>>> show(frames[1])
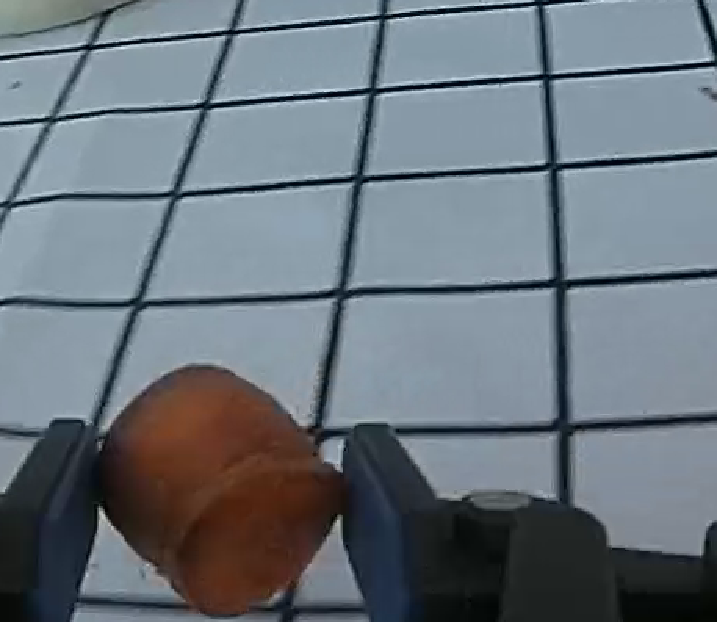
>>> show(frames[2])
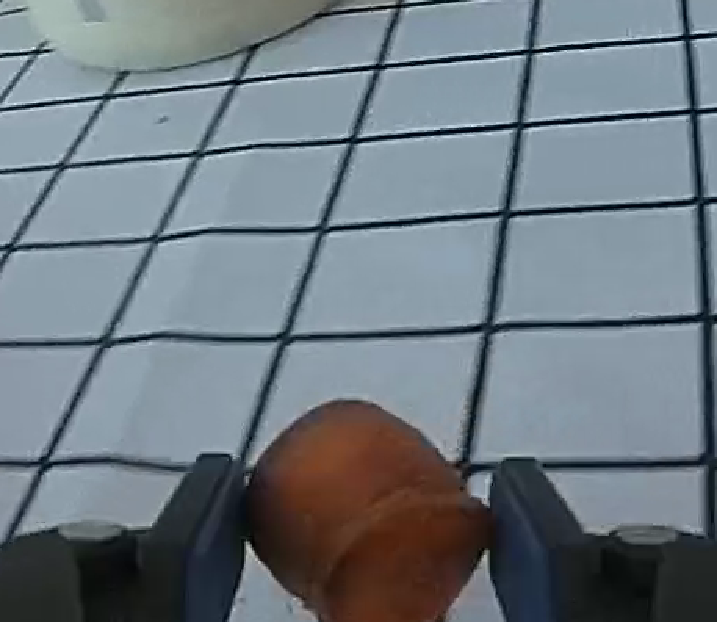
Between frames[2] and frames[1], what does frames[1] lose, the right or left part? left
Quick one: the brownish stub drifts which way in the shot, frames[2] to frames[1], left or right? left
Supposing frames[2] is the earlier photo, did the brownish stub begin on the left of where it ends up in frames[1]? no
